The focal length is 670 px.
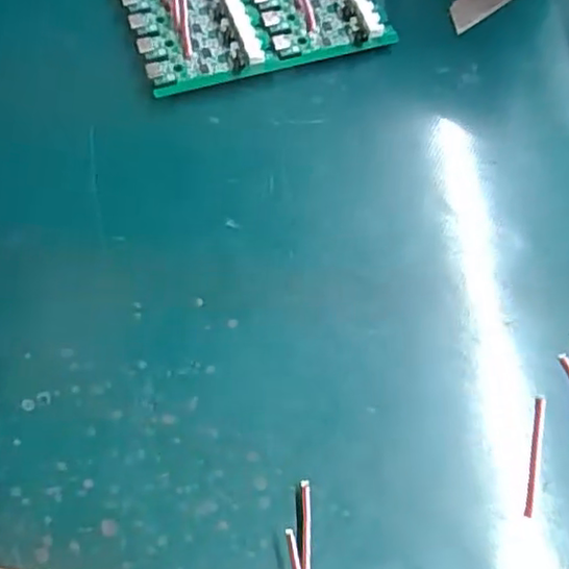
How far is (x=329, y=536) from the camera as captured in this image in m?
0.245

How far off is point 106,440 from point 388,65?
0.732ft

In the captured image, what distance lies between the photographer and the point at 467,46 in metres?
0.341

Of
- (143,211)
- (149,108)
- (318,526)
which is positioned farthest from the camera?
(149,108)

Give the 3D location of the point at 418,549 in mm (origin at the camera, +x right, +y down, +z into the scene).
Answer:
(49, 96, 243)

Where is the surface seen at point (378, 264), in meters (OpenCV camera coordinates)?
(0.041, -0.009, 0.291)

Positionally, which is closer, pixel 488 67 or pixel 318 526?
pixel 318 526

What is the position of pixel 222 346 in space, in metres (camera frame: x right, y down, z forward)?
(-0.025, 0.025, 0.273)

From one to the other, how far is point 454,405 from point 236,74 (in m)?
0.183

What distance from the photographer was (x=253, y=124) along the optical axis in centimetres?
31.4

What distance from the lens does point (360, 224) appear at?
29.7 cm

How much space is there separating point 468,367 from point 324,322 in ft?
0.204

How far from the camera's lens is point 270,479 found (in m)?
0.253

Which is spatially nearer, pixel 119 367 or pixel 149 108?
pixel 119 367

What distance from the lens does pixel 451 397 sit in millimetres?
268

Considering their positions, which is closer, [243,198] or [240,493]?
[240,493]

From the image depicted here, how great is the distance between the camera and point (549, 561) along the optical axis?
0.244 meters

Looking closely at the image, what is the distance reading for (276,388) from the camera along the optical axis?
0.878 feet

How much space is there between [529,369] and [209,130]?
179mm

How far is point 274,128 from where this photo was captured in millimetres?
315

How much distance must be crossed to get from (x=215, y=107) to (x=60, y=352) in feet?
0.445

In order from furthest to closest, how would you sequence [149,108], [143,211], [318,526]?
[149,108]
[143,211]
[318,526]

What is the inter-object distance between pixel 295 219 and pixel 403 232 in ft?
0.161
